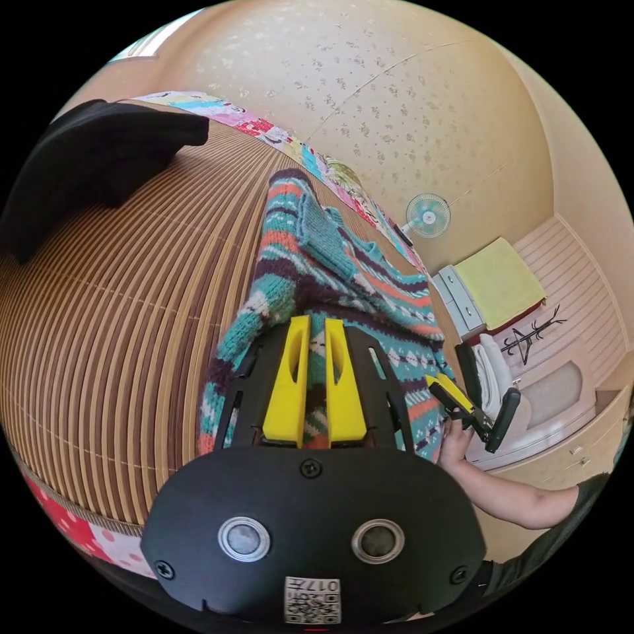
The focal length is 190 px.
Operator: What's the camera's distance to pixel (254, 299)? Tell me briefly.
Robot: Depth: 17.1 cm.
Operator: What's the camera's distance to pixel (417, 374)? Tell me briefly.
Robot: Depth: 40.6 cm.
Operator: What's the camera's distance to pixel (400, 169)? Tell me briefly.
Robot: Depth: 136.4 cm.
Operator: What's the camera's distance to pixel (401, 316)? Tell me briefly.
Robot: Depth: 38.6 cm.
